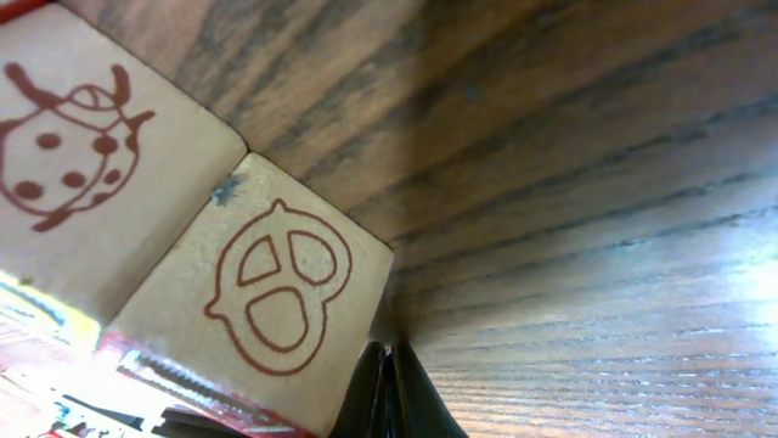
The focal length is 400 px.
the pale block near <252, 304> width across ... 30mm
